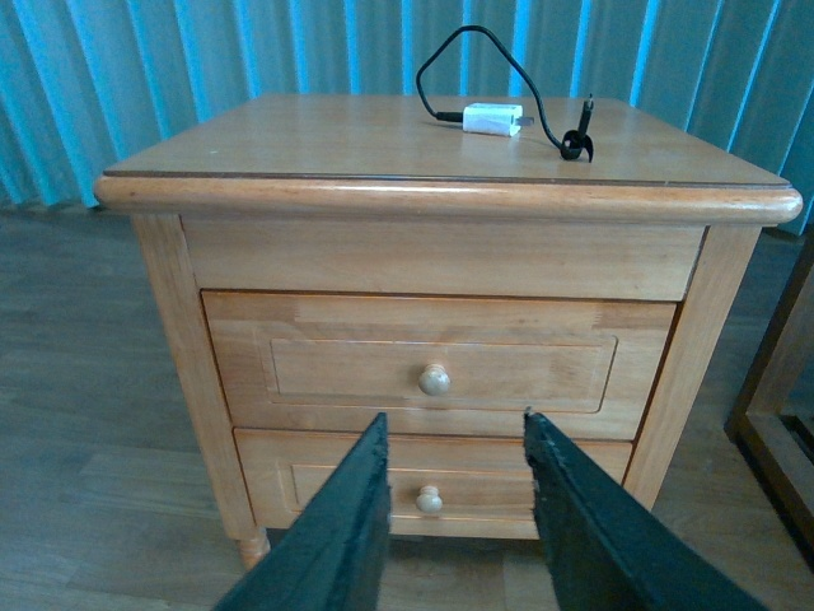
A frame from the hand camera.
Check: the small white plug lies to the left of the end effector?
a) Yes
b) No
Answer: b
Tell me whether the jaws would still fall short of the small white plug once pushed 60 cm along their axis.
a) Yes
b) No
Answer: b
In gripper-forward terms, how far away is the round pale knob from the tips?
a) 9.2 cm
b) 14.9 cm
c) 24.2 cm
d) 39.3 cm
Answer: c
